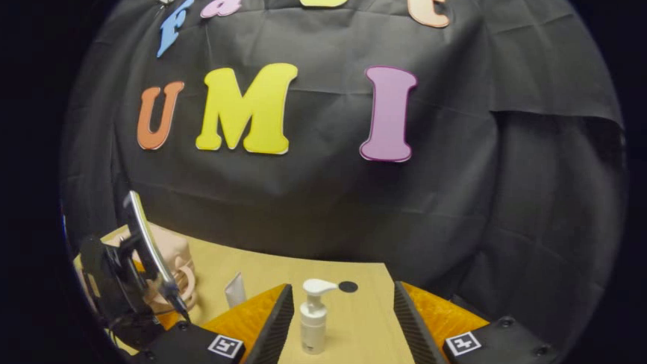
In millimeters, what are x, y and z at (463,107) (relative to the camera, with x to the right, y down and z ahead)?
(461, -298, 695)

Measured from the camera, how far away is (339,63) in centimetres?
67.6

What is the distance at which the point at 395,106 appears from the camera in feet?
2.241

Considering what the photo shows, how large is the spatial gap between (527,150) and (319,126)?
68.4 cm

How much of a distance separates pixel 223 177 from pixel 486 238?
953mm

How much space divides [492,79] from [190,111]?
3.667 feet

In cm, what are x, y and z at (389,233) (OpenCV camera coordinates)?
(21.4, 18.8, 75.4)

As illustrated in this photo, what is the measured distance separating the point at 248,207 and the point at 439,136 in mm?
666

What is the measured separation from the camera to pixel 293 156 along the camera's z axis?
72.7 centimetres

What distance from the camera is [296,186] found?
740mm

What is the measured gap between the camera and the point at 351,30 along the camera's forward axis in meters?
0.658

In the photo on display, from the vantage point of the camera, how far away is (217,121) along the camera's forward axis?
736 mm

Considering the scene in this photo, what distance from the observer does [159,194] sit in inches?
31.36

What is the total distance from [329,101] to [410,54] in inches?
12.88

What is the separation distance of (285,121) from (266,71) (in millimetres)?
200

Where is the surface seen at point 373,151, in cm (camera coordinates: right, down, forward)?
(14.6, -10.6, 70.6)

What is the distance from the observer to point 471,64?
2.237 ft

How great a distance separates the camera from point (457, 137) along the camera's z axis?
0.708m
